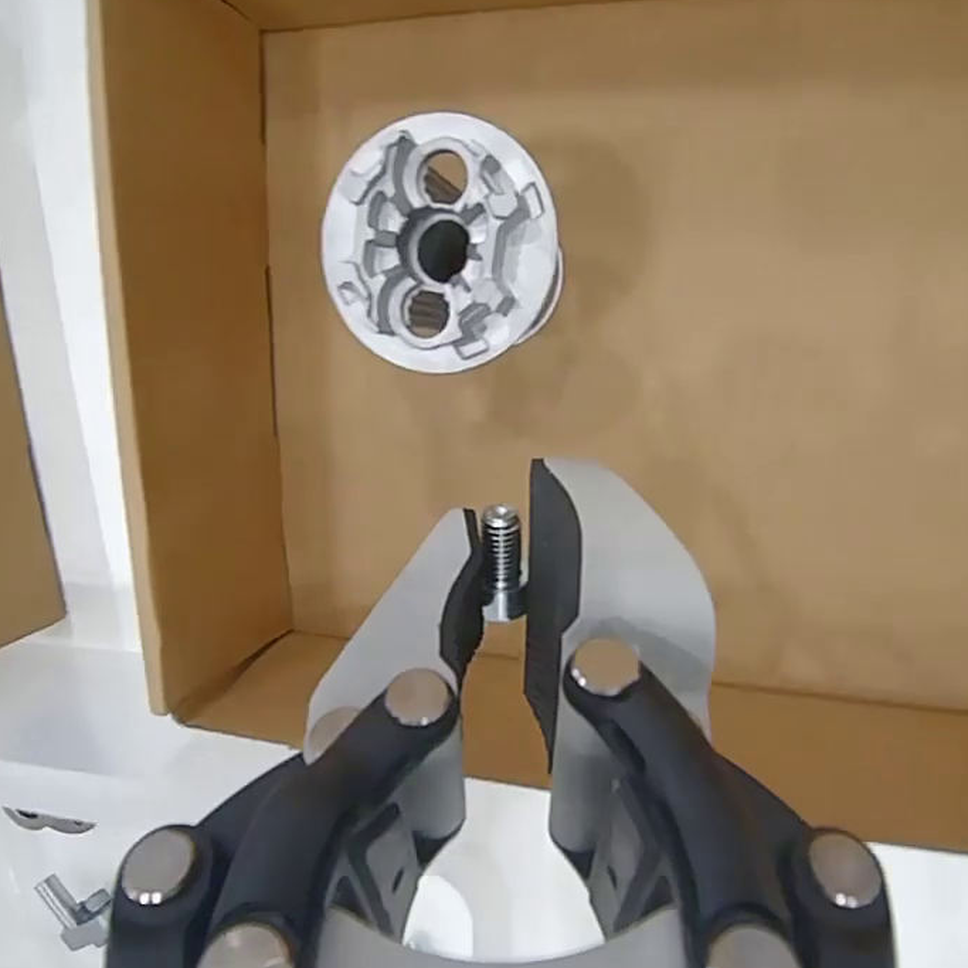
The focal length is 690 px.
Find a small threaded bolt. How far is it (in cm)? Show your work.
Location: (502, 561)
Endpoints: (500, 504), (505, 622)
Span in the image = √((505 - 500)² + (622 - 504)²) = 118 px
Real span ≈ 2.0 cm
Distance from the camera = focal length × real span / span in the image = 690 × 2.0 / 118 = 11.7 cm
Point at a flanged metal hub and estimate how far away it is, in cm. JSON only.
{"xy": [442, 241], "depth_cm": 16.6}
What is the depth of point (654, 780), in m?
0.077
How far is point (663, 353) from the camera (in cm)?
21.4
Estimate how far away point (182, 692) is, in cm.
20.0
